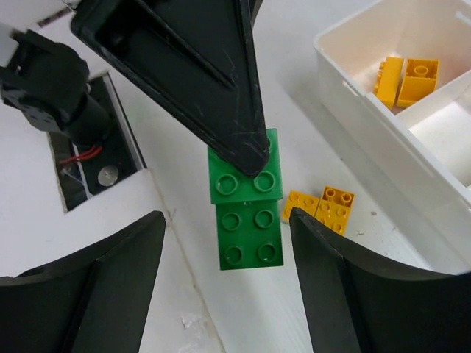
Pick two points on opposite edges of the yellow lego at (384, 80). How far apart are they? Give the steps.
Real span ≈ 2.5 cm
Edges: (376, 79), (399, 84)
Span in the image = √((399 − 376)² + (84 − 79)²) = 24 px
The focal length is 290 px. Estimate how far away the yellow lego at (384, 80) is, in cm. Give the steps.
Depth = focal length × real span ÷ span in the image = 290 × 2.5 ÷ 24 = 30.2 cm
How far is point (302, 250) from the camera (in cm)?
12.1
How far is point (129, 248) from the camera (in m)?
0.10
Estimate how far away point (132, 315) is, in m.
0.10
